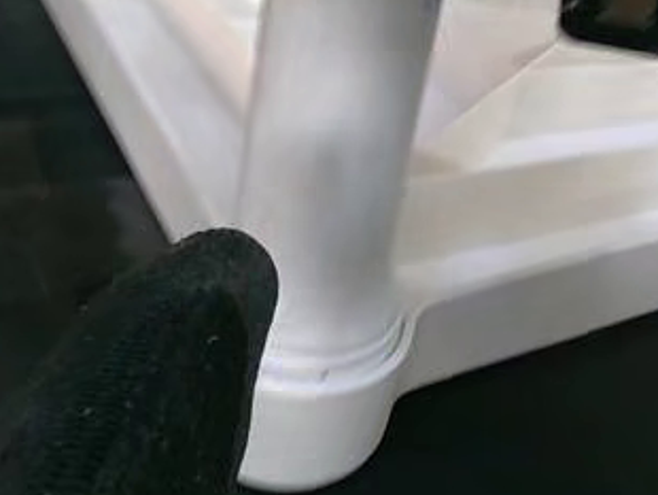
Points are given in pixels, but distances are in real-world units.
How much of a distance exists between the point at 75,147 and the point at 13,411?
24.4 centimetres

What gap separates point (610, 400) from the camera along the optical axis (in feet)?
0.767

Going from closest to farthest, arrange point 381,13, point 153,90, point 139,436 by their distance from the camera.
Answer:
point 139,436 < point 381,13 < point 153,90

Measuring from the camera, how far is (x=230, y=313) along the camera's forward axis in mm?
88

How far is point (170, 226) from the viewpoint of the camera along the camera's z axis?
0.858 feet

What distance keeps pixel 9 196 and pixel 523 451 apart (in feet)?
0.567

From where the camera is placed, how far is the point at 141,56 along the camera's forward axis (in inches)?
11.67

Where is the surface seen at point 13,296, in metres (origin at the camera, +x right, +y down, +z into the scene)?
(-0.082, 0.012, 0.240)

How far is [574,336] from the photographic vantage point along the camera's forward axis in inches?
9.94

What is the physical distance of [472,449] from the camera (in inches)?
8.45

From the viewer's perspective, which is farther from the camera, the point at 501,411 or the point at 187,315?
the point at 501,411

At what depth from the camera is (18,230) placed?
0.866ft

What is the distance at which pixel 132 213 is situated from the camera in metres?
0.276

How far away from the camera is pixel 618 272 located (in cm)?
24.4

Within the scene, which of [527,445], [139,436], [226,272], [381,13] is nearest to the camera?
[139,436]

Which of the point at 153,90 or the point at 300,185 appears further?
the point at 153,90

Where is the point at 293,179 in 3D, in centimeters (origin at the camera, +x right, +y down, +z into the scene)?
(-0.7, -1.4, 17.4)

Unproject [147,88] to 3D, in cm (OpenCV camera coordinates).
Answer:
(-5.7, -5.1, 27.8)

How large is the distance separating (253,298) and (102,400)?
0.028 m

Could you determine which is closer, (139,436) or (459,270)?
(139,436)

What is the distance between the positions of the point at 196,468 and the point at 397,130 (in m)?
0.105

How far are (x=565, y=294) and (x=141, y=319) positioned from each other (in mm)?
180

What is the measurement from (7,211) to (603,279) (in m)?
0.179
